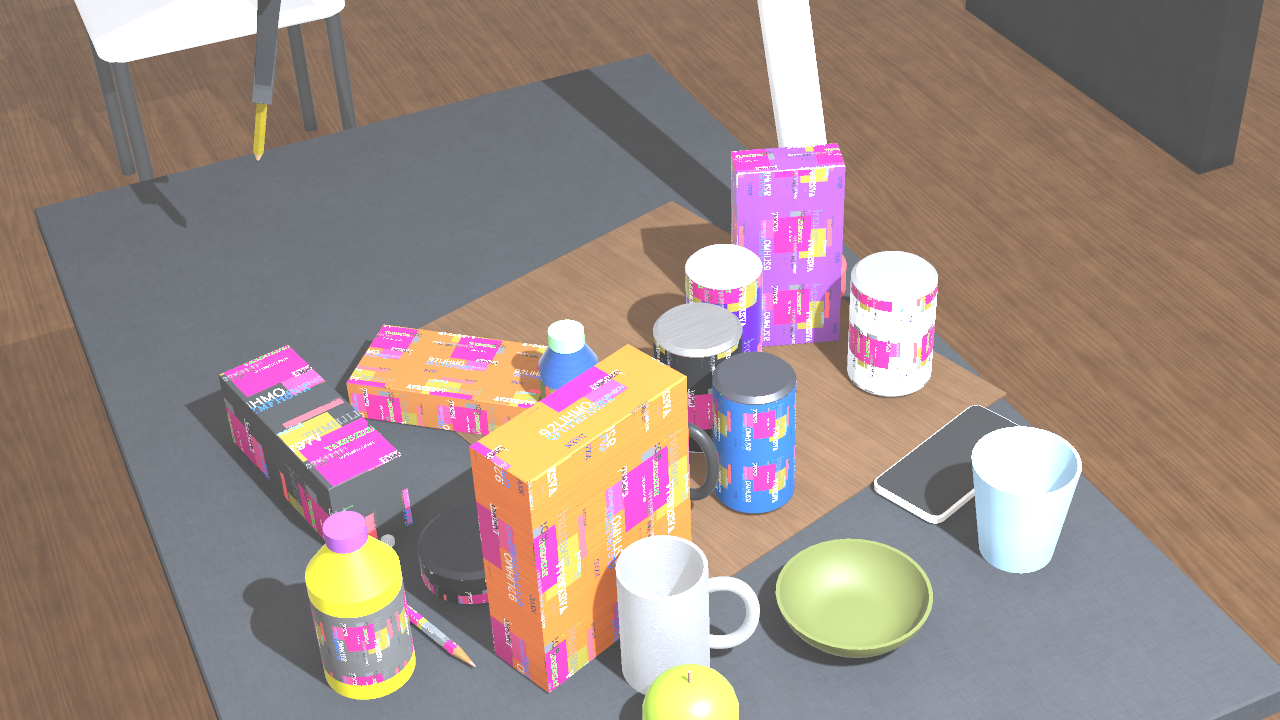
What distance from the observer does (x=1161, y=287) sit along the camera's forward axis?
124.64 inches

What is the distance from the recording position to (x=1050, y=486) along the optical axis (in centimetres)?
139.9

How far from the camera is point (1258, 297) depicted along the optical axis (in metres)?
3.131

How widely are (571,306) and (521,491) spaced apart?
0.519 m

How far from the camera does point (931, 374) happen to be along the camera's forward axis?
1.591m

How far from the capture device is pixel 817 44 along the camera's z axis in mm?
3944

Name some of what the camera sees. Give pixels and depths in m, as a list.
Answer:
- can [754,431]: 1.396 m
- bottle [359,610]: 1.258 m

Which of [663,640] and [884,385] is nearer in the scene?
[663,640]

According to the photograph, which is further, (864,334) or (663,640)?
(864,334)

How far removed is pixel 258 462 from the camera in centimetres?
151.7

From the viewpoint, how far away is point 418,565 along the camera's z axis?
4.669 ft

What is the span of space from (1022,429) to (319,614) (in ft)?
1.813

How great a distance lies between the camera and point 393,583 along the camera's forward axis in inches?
49.93

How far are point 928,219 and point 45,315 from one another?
5.356ft

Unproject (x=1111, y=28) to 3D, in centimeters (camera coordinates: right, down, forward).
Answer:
(94.1, -66.2, 357.0)

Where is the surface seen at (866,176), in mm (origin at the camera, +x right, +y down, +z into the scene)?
(443, -359, 3499)

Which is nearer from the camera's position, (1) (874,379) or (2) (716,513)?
(2) (716,513)

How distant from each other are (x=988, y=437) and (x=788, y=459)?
0.159 metres
